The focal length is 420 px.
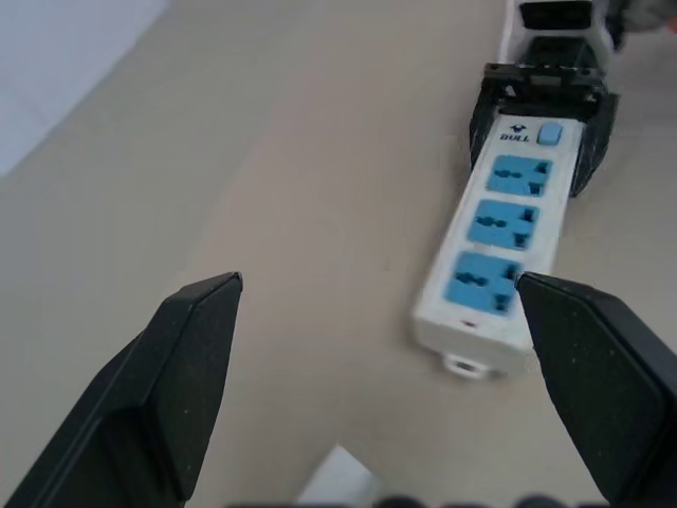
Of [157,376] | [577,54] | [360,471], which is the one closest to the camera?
[157,376]

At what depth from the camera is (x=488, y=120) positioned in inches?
11.33

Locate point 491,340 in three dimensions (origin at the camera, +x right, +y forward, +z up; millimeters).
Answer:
(74, 201, -41)

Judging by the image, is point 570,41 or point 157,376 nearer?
point 157,376

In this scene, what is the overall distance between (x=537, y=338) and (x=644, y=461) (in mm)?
34

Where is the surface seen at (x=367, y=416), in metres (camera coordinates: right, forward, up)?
(0.016, 0.230, -0.089)

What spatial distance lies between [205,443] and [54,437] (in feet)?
0.09

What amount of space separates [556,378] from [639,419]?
24 mm

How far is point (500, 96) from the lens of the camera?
28.9 cm

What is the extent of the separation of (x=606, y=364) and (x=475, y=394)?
0.17 m

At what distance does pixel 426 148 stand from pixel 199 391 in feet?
1.05

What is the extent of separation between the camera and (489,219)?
0.794 feet

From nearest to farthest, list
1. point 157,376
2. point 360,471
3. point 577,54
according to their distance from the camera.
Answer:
point 157,376 → point 360,471 → point 577,54

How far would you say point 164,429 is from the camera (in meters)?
0.06

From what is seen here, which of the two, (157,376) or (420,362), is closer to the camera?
(157,376)

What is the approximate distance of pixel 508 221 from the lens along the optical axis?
23.5cm

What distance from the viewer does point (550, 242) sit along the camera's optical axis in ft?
0.73

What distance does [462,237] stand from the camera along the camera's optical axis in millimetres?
239

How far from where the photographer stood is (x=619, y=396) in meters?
0.07

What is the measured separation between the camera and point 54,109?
1.860ft

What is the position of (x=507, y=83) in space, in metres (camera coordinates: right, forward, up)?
(0.115, 0.283, 0.118)

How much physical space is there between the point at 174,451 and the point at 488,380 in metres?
0.20

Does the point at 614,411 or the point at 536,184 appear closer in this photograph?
the point at 614,411
